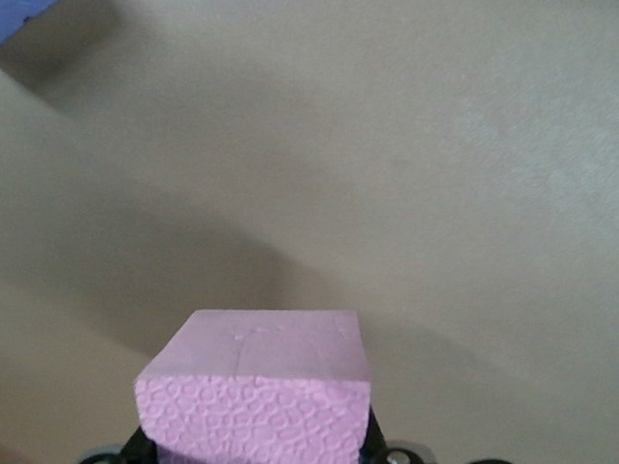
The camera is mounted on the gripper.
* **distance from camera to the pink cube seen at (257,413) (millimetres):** 120
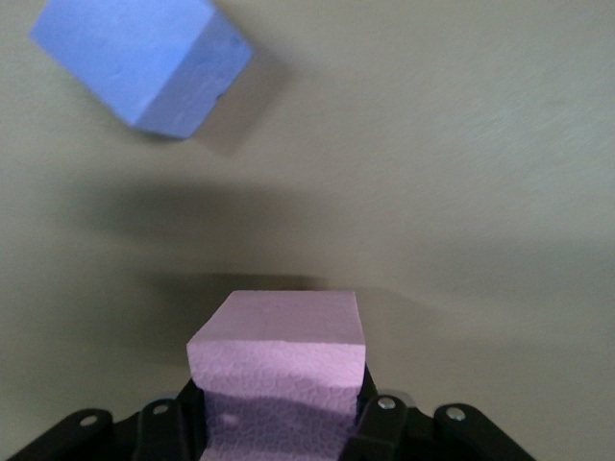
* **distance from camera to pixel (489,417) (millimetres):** 221
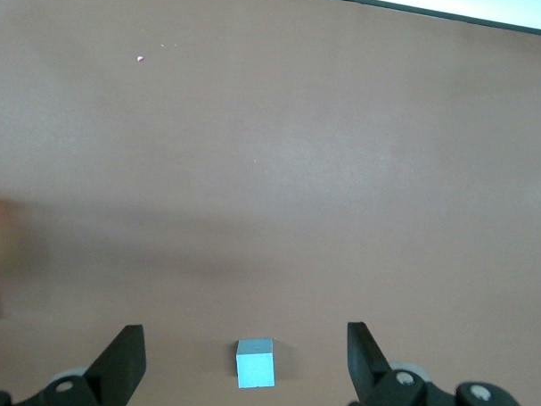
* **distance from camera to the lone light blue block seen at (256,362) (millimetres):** 577
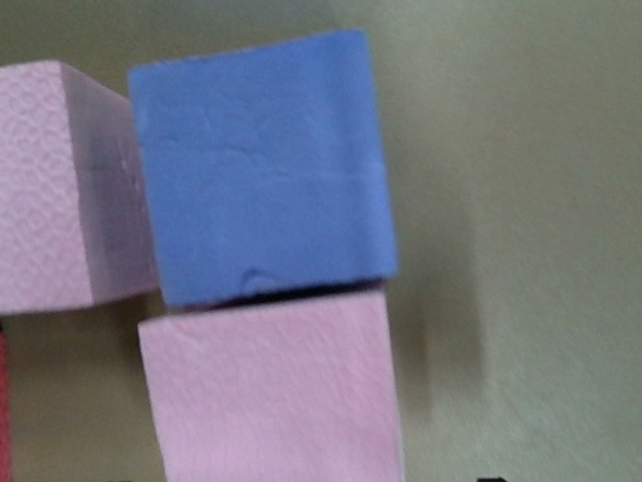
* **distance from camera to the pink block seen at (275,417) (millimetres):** 138
